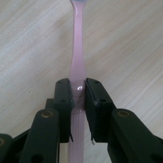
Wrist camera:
<question>I'm trying to tell which is farther from the camera, point (5, 156) or the pink toothbrush at (77, 64).</question>
<answer>pink toothbrush at (77, 64)</answer>
<question>What depth would a depth sensor at the camera report for point (98, 14) (centimeters)?</question>
<answer>15.0</answer>
<question>How far is it from the pink toothbrush at (77, 64) over to point (32, 84) (centimeters)?</question>
<answer>5.4</answer>
<question>the camera and point (104, 43) less than 30 cm apart? Yes or no?</question>
<answer>Yes.</answer>
<question>So is point (153, 79) further from the camera than 8 cm, would you say? Yes or no?</question>
<answer>Yes.</answer>
<question>If you stretched a string from point (153, 79) straight to point (5, 156), how long would it be (centimeters)?</question>
<answer>16.1</answer>
<question>Length of the straight line joining point (15, 25) and point (98, 14) (centimeters)?</question>
<answer>8.1</answer>
<question>Compute the depth of point (15, 25) in camera coordinates. Report lengths in centimeters.</question>
<answer>12.7</answer>
